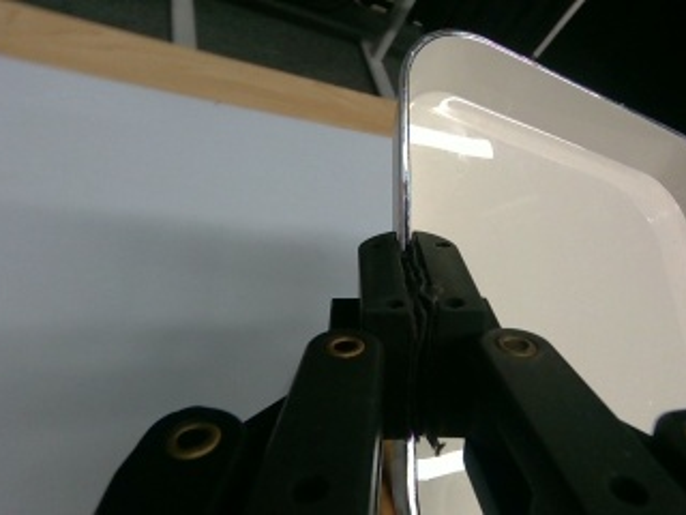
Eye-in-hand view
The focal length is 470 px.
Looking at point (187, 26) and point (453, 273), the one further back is point (187, 26).
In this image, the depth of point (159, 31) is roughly 140.5 cm.
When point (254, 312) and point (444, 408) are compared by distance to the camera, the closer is point (444, 408).
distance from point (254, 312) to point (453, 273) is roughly 20.3 cm
